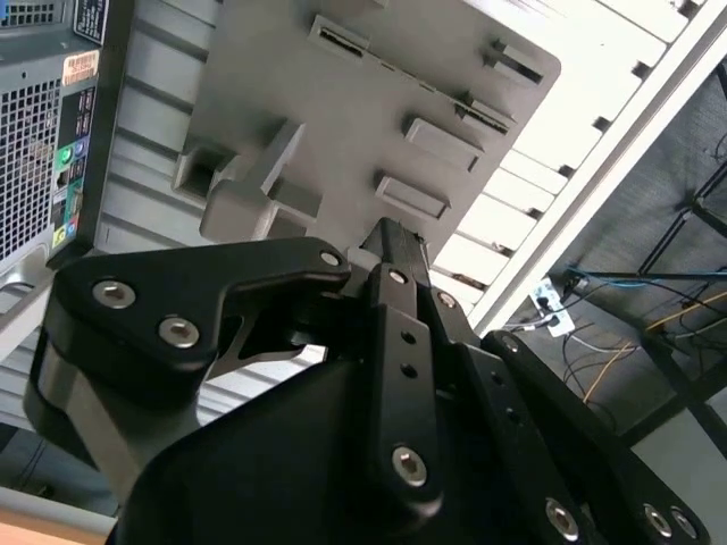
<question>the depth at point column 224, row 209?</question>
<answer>Point column 224, row 209 sits about 0.209 m away.</answer>
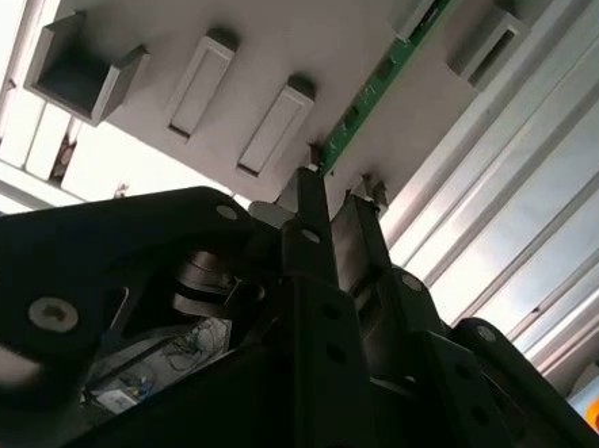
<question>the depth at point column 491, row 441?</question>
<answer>Point column 491, row 441 sits about 0.079 m away.</answer>
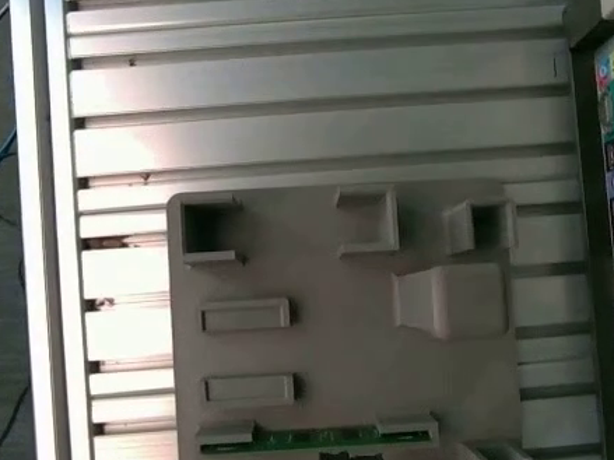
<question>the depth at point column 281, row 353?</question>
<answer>Point column 281, row 353 sits about 0.344 m away.</answer>
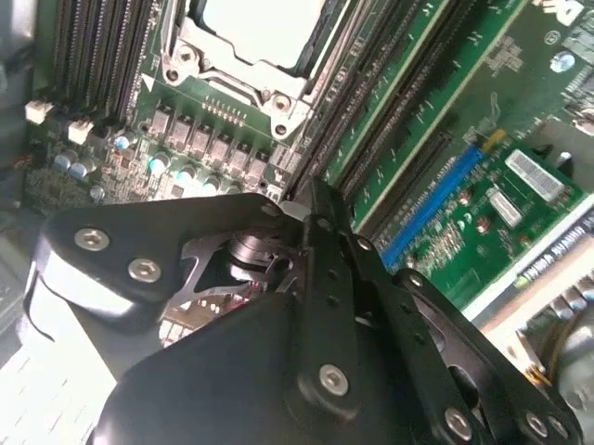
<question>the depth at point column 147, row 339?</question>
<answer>Point column 147, row 339 sits about 0.074 m away.</answer>
